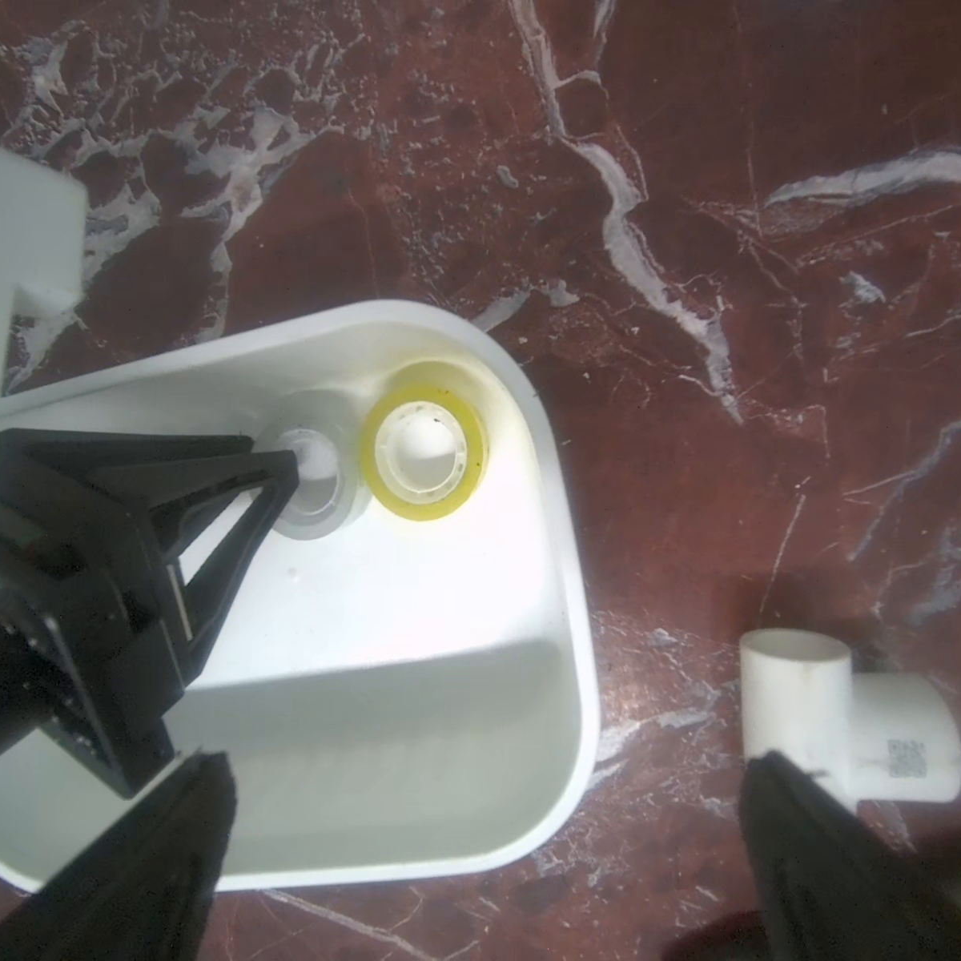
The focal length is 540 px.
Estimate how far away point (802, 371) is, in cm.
19.8
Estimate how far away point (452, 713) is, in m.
0.224
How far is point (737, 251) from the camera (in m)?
0.198
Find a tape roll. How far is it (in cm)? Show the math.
Position in the image: (424, 432)
Opposite edges: (361, 441), (488, 441)
Size in the image = 488 - 361 = 127 px
Physical size: about 4.9 cm
Depth = focal length * physical size / size in the image = 540 * 4.9 / 127 = 20.8 cm
